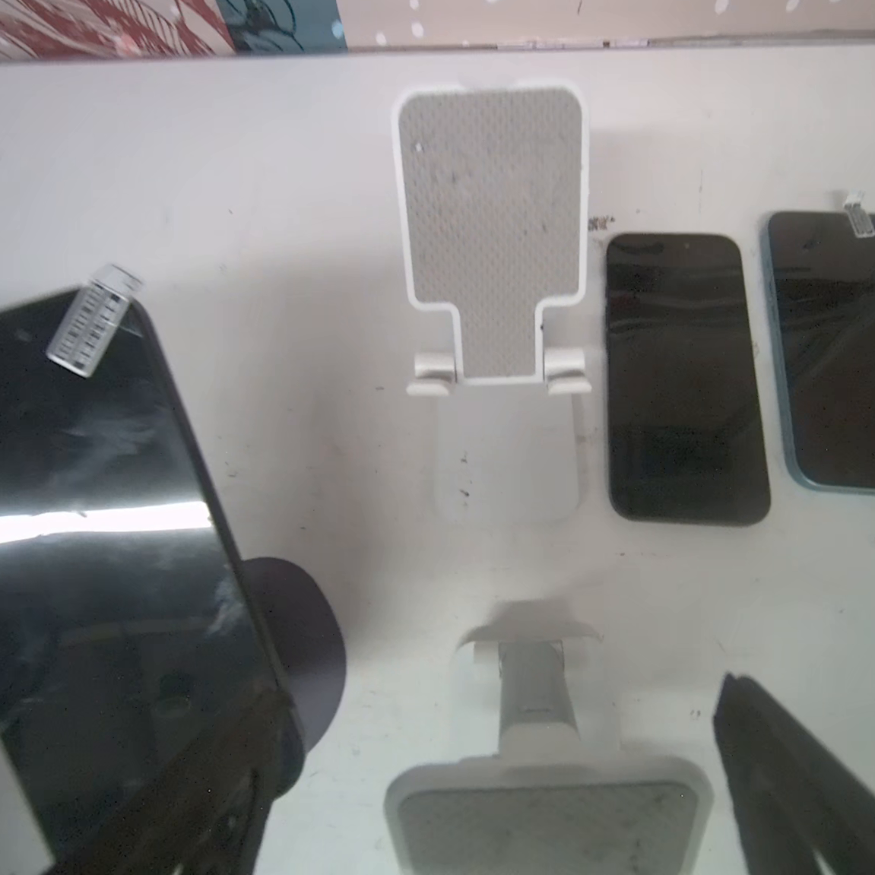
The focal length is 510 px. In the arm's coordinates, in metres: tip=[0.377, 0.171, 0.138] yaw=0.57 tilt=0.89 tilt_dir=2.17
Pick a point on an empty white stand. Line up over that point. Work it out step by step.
Empty white stand: pixel (546, 816)
Where the gripper would land: (508, 678)
Gap right in the picture ≈ 0.009 m
Gap up in the picture ≈ -0.021 m
Picture right, in the arm's axes = (cos(yaw), sin(yaw)) = (cos(0.57), sin(0.57)) = (0.842, 0.540)
Picture up, in the arm's axes = (-sin(yaw), cos(yaw)) = (-0.540, 0.842)
Move = gap right * picture right + gap up * picture up = 0.009 * (0.842, 0.540) + (-0.021) * (-0.540, 0.842) = (0.019, -0.013) m
Target = tip + move = (0.377, 0.171) + (0.019, -0.013) = (0.396, 0.158) m
Length of the move = sqrt(0.019^2 + (-0.013)^2) = 0.023 m
Lined up already (within 0.02 m)? 0.023 >= 0.02, so no
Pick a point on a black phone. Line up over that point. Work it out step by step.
Black phone: pixel (68, 531)
Where the gripper would land: (508, 678)
Gap right in the picture ≈ -0.117 m
Gap up in the picture ≈ 0.036 m
Picture right, in the arm's axes = (cos(yaw), sin(yaw)) = (cos(0.57), sin(0.57)) = (0.842, 0.540)
Picture up, in the arm's axes = (-sin(yaw), cos(yaw)) = (-0.540, 0.842)
Move = gap right * picture right + gap up * picture up = -0.117 * (0.842, 0.540) + 0.036 * (-0.540, 0.842) = (-0.118, -0.033) m
Target = tip + move = (0.377, 0.171) + (-0.118, -0.033) = (0.259, 0.138) m
Length of the move = sqrt((-0.118)^2 + (-0.033)^2) = 0.123 m
Lined up already (within 0.02 m)? 0.123 >= 0.02, so no
